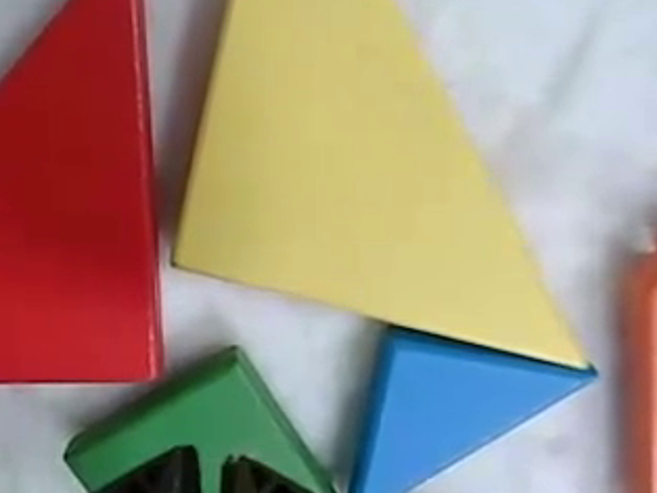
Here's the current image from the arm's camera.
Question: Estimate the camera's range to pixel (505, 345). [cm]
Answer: 15.3 centimetres

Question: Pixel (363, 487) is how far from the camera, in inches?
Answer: 6.2 inches

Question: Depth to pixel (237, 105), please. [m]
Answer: 0.141 metres

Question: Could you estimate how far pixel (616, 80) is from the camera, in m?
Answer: 0.154 metres

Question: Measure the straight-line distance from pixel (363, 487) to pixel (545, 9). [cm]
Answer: 8.1 centimetres

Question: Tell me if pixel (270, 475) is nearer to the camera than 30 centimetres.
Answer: yes

